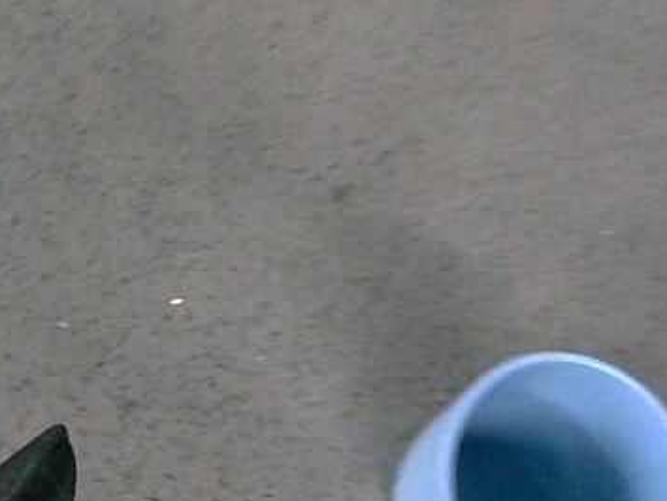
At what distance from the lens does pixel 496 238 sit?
358mm

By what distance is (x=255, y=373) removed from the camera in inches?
12.09

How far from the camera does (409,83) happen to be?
38.6 centimetres

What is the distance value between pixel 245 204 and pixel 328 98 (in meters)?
0.07

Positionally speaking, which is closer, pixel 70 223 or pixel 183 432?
pixel 183 432

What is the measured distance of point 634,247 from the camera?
0.37 metres

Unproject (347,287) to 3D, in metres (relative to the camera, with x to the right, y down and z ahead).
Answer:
(0.006, 0.016, 0.332)

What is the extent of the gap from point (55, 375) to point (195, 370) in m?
0.06

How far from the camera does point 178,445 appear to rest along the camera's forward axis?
289 mm

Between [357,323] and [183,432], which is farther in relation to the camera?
[357,323]

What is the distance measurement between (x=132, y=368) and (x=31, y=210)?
0.273 ft

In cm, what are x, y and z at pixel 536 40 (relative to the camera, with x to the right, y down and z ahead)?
(10.9, -11.3, 41.5)

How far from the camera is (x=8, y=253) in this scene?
309 millimetres

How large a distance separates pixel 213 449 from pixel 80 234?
10.8 centimetres

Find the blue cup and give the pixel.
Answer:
(549, 496)

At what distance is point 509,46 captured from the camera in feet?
1.34

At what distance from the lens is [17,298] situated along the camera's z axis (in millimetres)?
301

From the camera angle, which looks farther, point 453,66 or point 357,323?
point 453,66
